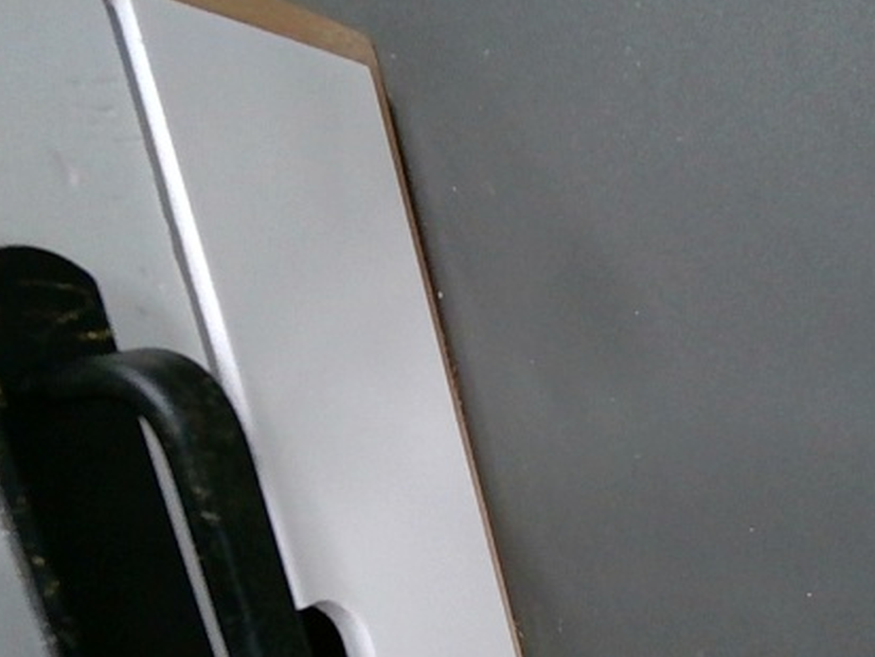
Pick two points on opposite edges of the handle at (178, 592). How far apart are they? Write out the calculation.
True span ≈ 3.9 cm
Endpoints: (51, 636), (277, 559)
Span in pixels = √((277 − 51)² + (636 − 559)²) = 239 px
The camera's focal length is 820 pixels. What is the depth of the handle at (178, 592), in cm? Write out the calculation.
Depth = focal length × true span / span in pixels = 820 × 3.9 / 239 = 13.4 cm
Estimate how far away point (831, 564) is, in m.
0.269
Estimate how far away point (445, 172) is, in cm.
27.9
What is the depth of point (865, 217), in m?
0.242
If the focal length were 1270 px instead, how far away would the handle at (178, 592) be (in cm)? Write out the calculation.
Depth = focal length × true span / span in pixels = 1270 × 3.9 / 239 = 20.7 cm
